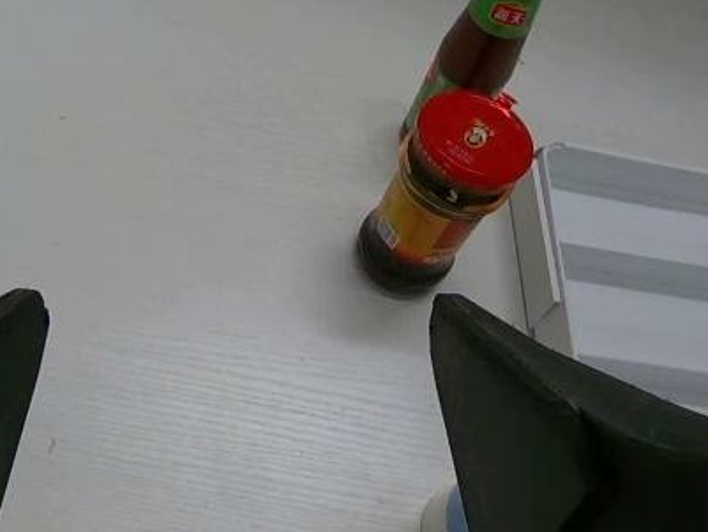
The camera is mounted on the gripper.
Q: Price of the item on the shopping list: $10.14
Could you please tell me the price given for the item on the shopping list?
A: $10.14
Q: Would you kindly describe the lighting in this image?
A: The lighting is soft and rather dim, with only faint shadows.
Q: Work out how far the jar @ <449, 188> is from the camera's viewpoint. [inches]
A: 14.8
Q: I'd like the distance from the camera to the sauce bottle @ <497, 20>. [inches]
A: 17.1
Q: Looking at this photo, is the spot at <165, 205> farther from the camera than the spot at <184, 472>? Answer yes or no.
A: Yes.
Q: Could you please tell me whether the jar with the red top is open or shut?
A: It is shut, with its lid in place.
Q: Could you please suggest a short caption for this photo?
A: Condiment containers on a white tabletop
